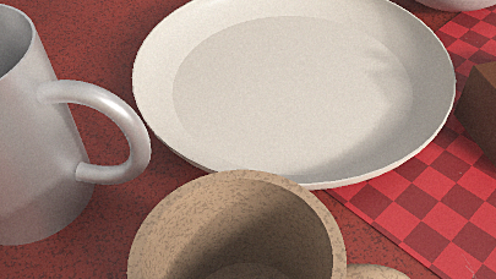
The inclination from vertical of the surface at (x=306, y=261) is 4°.
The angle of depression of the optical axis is 47°.
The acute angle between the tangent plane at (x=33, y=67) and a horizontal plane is 89°.
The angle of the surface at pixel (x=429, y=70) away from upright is 56°.
